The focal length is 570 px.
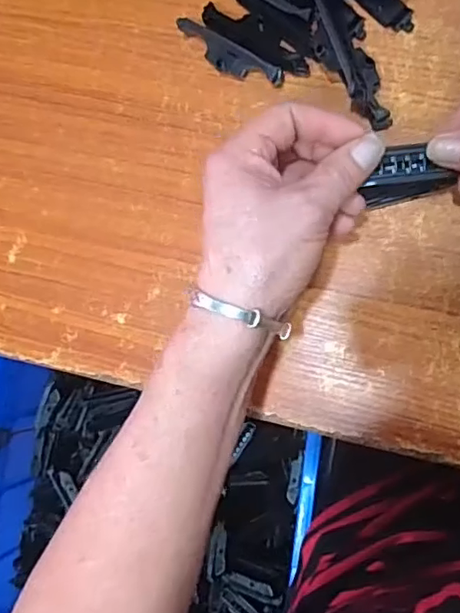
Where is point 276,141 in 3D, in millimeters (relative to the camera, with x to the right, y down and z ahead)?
(24, -85, 289)

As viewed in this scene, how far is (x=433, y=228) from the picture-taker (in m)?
0.345

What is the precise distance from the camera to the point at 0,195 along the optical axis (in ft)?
1.376

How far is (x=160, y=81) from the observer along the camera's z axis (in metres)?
0.397

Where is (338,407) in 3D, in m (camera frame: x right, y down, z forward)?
(0.069, 0.063, 0.354)

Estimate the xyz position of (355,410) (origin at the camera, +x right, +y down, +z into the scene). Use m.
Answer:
(0.079, 0.065, 0.351)

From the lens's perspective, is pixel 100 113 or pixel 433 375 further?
pixel 100 113

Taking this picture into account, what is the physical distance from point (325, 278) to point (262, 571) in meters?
0.505

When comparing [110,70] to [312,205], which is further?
[110,70]

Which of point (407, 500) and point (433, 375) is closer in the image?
point (433, 375)

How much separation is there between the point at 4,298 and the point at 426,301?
0.287 meters

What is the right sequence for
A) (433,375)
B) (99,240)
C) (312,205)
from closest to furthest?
(312,205) < (433,375) < (99,240)

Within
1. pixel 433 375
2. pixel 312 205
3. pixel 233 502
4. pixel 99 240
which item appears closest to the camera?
pixel 312 205

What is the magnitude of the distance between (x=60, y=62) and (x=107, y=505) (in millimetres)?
309

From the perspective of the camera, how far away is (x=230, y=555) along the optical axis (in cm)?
73.4

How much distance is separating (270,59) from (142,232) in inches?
5.71

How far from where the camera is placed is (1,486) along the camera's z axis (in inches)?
30.61

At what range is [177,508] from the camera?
10.87 inches

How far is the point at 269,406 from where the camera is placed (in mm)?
364

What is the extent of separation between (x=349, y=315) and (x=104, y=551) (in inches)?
7.40

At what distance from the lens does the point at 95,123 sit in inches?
15.99

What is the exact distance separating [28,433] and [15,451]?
27 mm

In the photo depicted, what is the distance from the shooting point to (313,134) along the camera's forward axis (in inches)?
11.46
